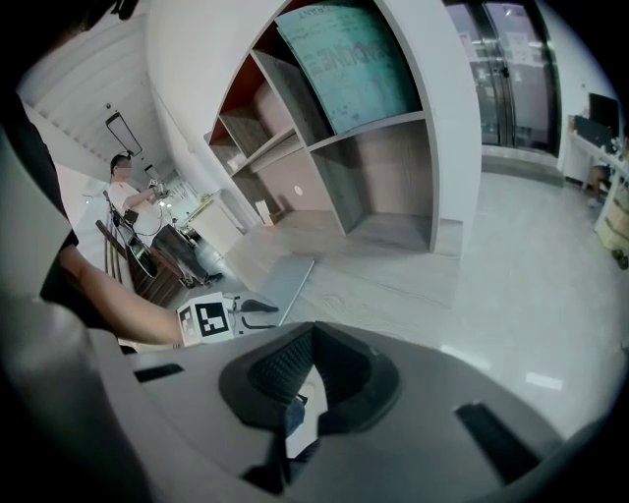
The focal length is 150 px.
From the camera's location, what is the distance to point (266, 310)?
33.3 cm

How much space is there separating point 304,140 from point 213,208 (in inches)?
46.73

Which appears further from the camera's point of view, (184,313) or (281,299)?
(281,299)

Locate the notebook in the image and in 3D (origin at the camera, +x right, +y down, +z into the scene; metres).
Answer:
[285,278], at (-0.088, 0.090, 0.440)

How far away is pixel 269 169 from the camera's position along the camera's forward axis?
2.219ft

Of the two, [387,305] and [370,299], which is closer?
[387,305]

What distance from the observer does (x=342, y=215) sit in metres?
0.43

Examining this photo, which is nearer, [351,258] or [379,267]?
[379,267]

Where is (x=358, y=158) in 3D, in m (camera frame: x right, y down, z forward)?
(0.126, -0.259, 0.378)

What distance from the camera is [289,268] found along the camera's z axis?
1.537 ft

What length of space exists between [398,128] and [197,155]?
6.303 feet

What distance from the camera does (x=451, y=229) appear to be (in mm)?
299

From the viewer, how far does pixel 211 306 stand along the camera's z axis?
20.7 centimetres

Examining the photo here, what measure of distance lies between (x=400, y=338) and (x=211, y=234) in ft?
4.75

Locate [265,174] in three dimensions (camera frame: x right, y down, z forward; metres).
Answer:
(-0.262, -0.403, 0.731)

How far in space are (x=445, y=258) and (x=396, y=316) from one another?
173 mm

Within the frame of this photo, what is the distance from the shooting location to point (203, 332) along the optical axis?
0.17 m

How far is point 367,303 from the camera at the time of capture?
0.940 feet
